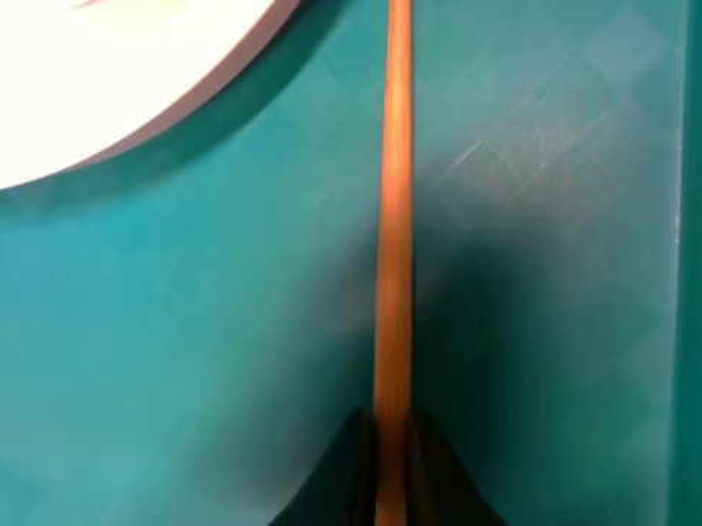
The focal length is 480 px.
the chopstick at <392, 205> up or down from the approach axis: up
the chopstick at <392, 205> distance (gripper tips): 5cm
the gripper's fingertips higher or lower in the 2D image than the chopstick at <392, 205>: lower
